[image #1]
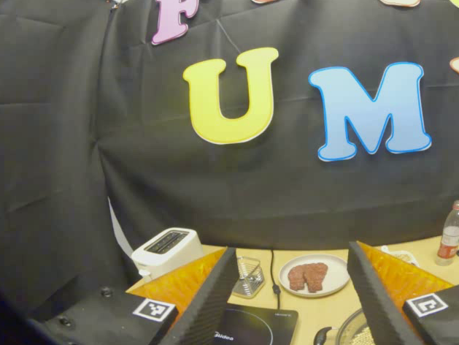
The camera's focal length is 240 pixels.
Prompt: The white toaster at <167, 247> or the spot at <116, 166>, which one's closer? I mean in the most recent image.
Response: The white toaster at <167, 247>

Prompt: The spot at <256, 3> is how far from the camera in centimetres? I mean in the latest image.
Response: Approx. 64.7cm

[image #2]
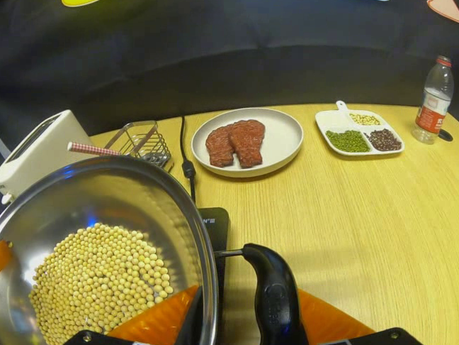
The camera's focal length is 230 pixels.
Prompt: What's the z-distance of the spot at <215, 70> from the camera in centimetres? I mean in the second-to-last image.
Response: Approx. 75.0cm

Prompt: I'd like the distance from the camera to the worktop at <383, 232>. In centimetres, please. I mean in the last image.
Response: Approx. 25.1cm

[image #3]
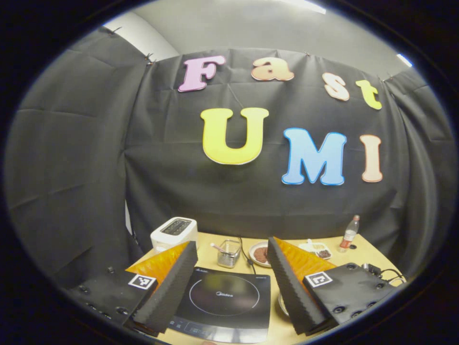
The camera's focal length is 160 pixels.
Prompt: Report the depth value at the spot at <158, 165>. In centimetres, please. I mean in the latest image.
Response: Approx. 83.2cm

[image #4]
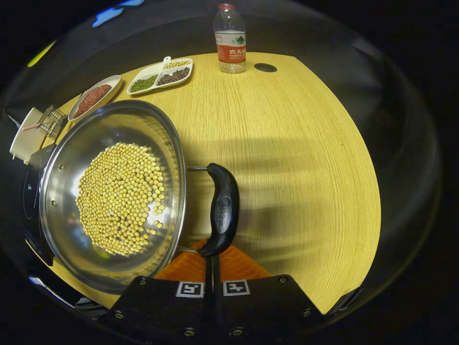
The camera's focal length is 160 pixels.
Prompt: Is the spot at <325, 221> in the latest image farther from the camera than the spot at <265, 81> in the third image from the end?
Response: No

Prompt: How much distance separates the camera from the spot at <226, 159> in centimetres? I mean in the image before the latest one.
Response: Approx. 77.0cm

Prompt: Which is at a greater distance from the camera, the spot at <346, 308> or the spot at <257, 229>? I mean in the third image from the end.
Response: The spot at <257, 229>

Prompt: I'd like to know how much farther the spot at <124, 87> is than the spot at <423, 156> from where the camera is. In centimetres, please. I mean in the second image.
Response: Approx. 15.8cm

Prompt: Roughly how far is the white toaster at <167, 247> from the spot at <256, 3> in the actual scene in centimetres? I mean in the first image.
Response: Approx. 99.4cm

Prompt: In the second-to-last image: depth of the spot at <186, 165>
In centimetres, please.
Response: Approx. 80.8cm

